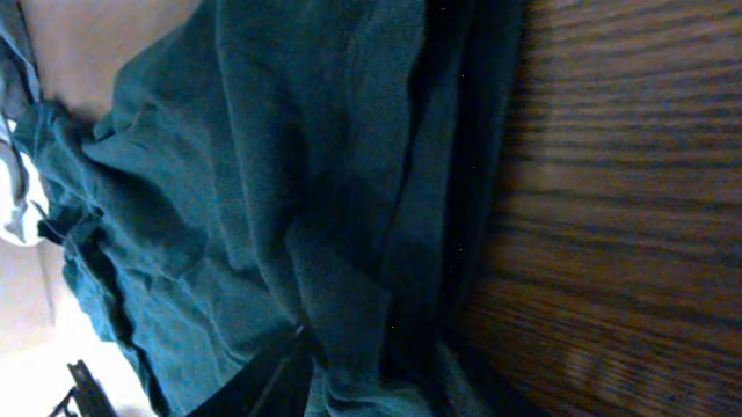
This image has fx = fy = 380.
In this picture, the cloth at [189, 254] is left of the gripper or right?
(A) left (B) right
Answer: (A) left
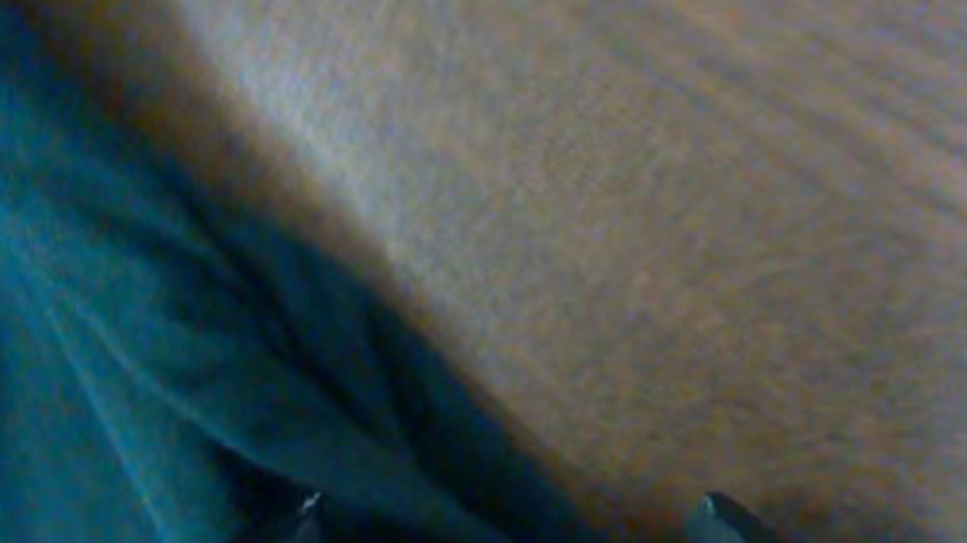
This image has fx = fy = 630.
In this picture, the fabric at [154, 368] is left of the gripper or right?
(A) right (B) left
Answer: (B) left
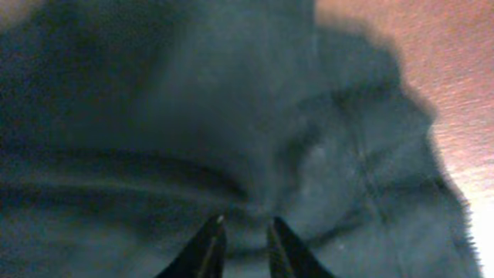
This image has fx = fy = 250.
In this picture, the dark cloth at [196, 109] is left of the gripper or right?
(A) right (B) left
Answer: (B) left
